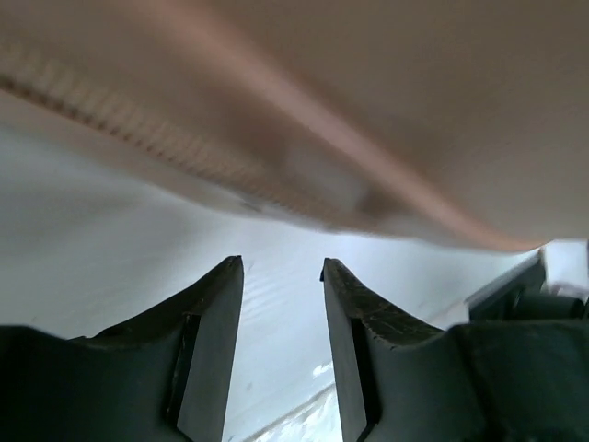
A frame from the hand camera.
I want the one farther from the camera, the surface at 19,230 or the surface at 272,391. surface at 272,391
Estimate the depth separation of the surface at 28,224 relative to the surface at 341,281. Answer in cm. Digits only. 2.7
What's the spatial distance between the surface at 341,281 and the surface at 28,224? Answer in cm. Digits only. 12.3
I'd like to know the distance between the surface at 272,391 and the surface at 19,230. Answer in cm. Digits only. 15.3
